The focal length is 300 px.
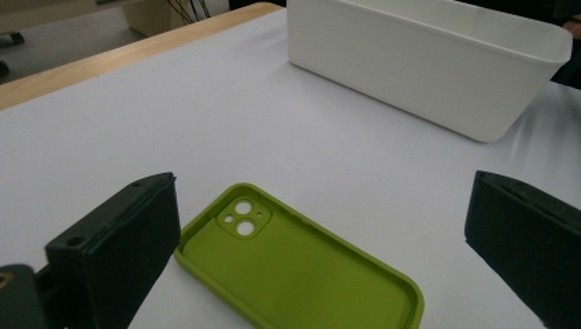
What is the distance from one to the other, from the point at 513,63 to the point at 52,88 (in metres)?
0.479

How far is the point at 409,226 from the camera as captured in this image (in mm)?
226

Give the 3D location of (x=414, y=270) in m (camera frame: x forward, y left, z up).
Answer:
(0.201, -0.084, -0.072)

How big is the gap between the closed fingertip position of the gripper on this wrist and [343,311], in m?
0.106

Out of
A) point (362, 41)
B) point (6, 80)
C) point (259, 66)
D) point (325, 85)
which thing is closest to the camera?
point (362, 41)

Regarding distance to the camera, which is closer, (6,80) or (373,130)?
(373,130)

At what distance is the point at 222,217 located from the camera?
21.8cm

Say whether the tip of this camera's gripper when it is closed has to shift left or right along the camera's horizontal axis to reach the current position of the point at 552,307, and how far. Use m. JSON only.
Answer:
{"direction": "right", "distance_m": 0.048}

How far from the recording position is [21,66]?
1.454 m

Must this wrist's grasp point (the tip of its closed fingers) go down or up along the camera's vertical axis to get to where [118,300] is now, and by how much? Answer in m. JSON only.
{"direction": "down", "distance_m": 0.021}

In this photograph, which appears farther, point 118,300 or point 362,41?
point 362,41

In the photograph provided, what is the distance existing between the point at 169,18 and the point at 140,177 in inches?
62.78

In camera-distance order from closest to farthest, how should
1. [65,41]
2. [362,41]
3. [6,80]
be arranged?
[362,41] < [6,80] < [65,41]

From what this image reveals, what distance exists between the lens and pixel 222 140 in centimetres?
28.0

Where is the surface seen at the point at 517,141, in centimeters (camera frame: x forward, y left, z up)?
(30.5, -23.4, 2.3)

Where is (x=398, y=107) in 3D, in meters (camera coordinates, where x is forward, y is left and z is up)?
(0.333, -0.120, 0.064)

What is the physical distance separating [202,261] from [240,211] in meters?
0.045

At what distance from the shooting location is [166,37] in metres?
0.469

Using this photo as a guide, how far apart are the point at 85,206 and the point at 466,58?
33.2cm

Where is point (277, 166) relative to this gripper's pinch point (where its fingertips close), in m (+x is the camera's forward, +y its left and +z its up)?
(0.148, 0.021, 0.006)

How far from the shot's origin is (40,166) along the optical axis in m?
0.244

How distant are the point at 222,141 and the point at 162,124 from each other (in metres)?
0.066

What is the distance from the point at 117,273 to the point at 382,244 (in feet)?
0.611

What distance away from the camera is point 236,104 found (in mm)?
321

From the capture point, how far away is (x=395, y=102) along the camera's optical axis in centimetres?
32.3

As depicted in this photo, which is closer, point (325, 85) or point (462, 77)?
point (462, 77)

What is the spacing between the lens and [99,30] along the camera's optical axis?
1785 mm
